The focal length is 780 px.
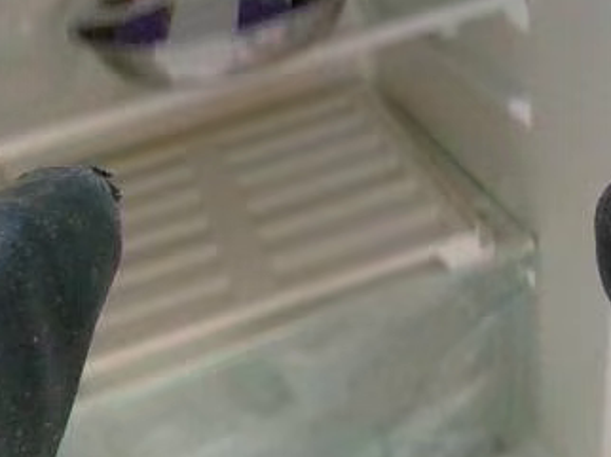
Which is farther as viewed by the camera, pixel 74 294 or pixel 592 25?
pixel 592 25

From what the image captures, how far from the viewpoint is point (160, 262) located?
572 mm

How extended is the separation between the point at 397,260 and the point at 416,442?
20.3 centimetres

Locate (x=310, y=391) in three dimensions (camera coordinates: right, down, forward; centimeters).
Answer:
(0.3, 11.8, 57.1)

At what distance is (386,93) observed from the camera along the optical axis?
27.84 inches

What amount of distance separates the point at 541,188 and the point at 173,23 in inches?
10.35

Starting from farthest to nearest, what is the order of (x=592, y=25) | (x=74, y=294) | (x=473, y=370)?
(x=473, y=370), (x=592, y=25), (x=74, y=294)

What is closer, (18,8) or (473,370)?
(18,8)

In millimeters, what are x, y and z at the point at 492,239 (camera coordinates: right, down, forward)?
(132, 7, 544)

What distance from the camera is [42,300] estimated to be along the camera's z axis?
0.077 m

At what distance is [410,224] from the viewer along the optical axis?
1.809ft

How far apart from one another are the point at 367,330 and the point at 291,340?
57 mm

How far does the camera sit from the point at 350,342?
55.4 cm

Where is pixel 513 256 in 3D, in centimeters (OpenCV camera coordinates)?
(14.9, 2.0, 55.4)

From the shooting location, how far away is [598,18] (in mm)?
388

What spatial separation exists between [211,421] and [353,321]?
12.4cm

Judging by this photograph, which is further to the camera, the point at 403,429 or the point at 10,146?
the point at 403,429

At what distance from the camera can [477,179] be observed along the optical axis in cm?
58.8

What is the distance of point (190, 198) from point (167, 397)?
176 millimetres

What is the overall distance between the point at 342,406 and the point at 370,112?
0.261m

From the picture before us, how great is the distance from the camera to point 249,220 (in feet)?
1.944

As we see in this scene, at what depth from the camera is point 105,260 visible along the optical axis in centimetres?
9.8

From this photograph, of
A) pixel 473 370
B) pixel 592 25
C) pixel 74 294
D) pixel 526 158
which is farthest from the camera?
pixel 473 370
